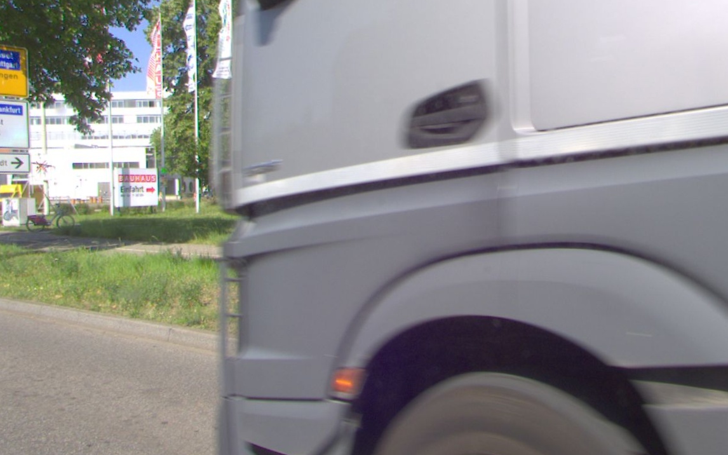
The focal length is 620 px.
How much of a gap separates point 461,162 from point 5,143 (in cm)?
1661

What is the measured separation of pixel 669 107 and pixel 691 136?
12 centimetres

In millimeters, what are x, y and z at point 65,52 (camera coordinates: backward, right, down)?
(-17077, -7569, -4363)

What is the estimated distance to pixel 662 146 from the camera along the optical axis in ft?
4.69

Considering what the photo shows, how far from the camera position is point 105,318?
8.29 m

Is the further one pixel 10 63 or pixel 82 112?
pixel 82 112

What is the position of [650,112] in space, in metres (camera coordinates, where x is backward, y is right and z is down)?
(-1.49, 0.73, -0.28)

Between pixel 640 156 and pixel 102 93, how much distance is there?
20.5 meters

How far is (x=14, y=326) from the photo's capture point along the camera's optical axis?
8493mm

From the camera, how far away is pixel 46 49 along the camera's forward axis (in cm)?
2000

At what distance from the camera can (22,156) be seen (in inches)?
636

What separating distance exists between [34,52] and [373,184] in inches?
727

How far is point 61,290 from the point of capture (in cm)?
1010

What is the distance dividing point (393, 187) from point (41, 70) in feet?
73.8

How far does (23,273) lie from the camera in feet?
42.1

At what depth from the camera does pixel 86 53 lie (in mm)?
18364

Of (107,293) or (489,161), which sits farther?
(107,293)

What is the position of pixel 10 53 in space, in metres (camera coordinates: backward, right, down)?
(-15.86, -8.24, -4.00)

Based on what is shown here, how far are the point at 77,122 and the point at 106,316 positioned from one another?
40.6ft

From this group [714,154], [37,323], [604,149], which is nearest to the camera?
[714,154]

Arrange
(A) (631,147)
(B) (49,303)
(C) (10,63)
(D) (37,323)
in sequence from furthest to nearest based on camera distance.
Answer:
1. (C) (10,63)
2. (B) (49,303)
3. (D) (37,323)
4. (A) (631,147)

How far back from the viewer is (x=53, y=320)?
29.2ft

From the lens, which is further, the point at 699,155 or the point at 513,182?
the point at 513,182
